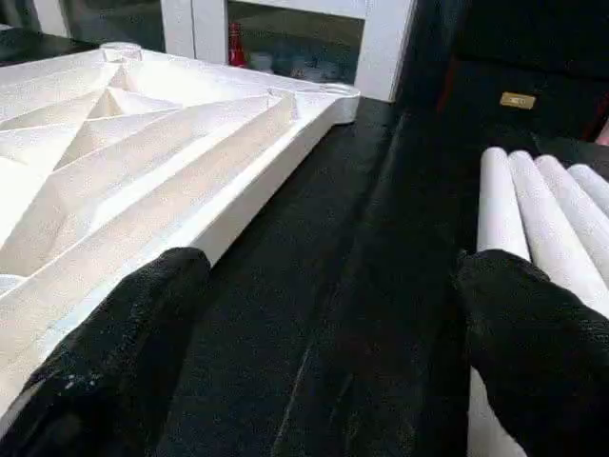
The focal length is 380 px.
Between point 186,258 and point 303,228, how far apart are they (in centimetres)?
23.9

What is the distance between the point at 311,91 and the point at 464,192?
9.27 inches

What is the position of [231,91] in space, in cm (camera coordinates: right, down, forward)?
(-9.8, -19.3, 50.5)

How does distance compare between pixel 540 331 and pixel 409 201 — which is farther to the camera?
pixel 409 201

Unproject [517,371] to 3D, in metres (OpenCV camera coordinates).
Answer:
(0.043, 0.027, 0.075)

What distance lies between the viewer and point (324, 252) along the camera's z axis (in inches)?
11.94

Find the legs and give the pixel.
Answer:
(533, 219)

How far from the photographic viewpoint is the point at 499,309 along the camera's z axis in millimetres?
79

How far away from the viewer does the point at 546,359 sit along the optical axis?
0.227ft

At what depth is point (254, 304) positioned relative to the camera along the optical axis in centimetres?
25.4

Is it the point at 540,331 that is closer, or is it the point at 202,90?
the point at 540,331

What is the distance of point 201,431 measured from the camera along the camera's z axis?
183 millimetres

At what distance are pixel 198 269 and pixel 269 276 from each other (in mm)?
186

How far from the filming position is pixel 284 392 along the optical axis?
204 millimetres

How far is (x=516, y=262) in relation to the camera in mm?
86

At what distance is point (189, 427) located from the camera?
0.604ft

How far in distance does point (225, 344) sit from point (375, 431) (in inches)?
3.80

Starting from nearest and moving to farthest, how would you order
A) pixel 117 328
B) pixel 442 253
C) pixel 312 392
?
1. pixel 117 328
2. pixel 312 392
3. pixel 442 253
